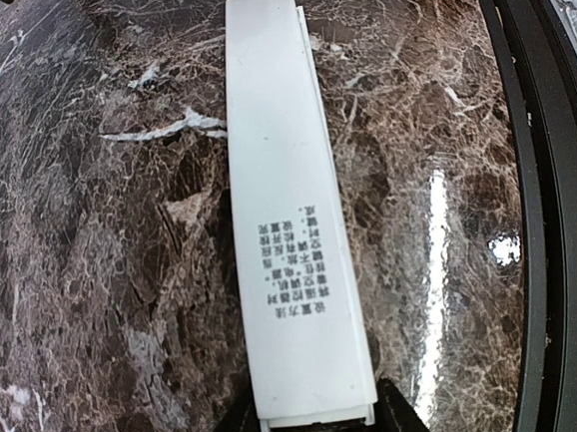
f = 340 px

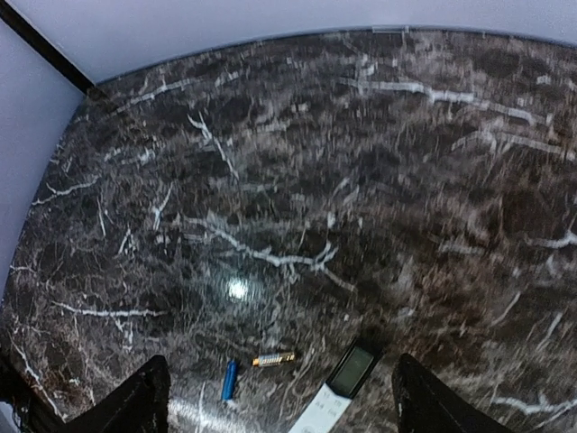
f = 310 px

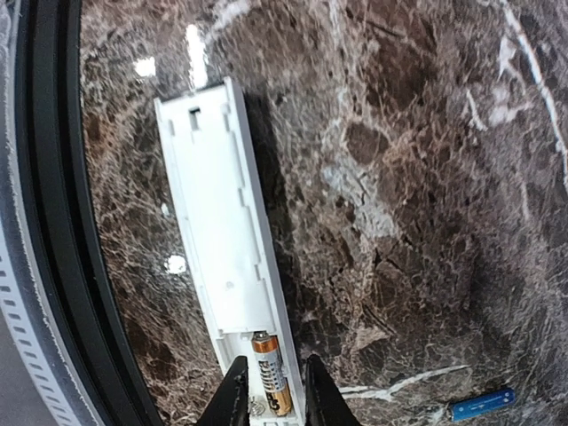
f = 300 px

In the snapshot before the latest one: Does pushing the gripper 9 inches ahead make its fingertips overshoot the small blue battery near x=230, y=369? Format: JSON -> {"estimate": true}
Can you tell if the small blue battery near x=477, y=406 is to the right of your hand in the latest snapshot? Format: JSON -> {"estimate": true}
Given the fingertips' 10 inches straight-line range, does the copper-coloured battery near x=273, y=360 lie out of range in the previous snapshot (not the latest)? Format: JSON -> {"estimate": false}
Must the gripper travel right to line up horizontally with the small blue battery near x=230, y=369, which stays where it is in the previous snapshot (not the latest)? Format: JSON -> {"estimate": false}
